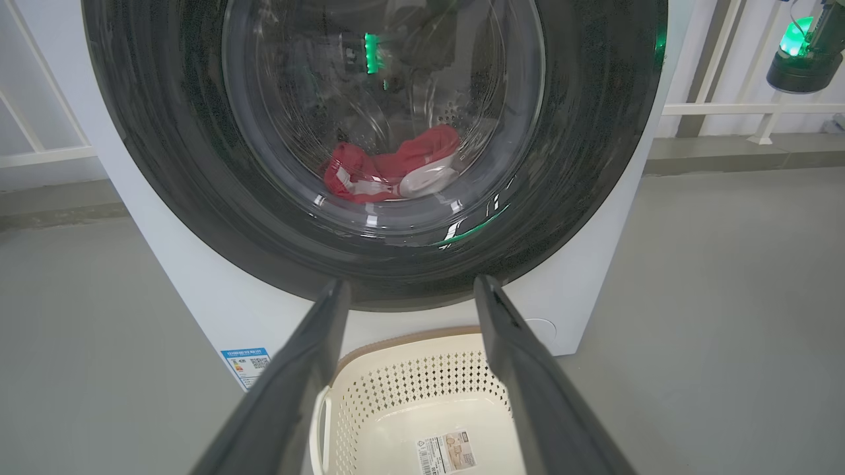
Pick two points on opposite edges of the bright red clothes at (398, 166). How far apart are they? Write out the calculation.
Real size ≈ 17.3 cm
Opposite edges: (324, 178), (455, 157)
Size in pixels = √((455 - 324)² + (178 - 157)²) = 133 px
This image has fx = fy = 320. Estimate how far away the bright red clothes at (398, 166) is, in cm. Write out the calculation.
Distance = focal length · real size / size in pixels = 320 · 17.3 / 133 = 41.6 cm
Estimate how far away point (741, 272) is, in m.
0.71
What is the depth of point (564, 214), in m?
0.34
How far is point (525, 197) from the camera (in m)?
0.35
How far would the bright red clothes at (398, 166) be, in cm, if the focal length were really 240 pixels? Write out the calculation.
Distance = focal length · real size / size in pixels = 240 · 17.3 / 133 = 31.2 cm
